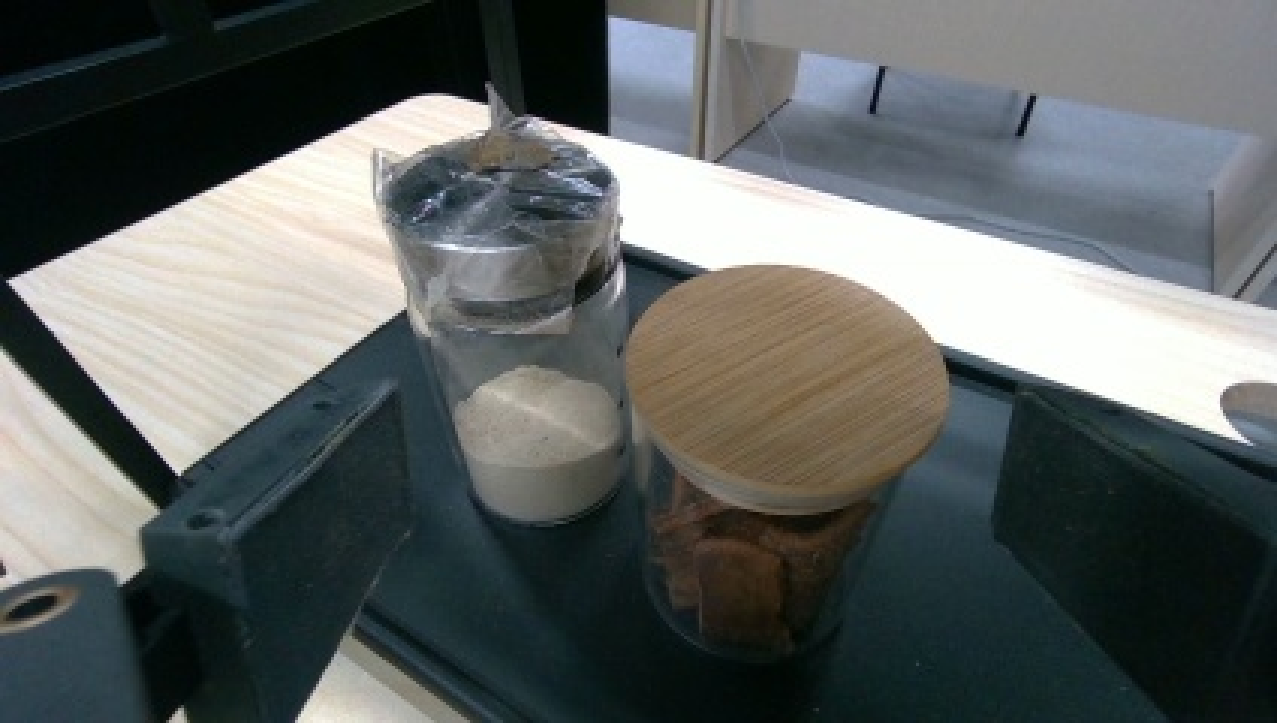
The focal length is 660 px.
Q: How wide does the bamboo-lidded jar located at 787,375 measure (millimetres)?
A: 60 mm
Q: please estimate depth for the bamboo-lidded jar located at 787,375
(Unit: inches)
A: 5.4 in
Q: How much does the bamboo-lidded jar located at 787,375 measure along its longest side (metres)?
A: 0.105 m
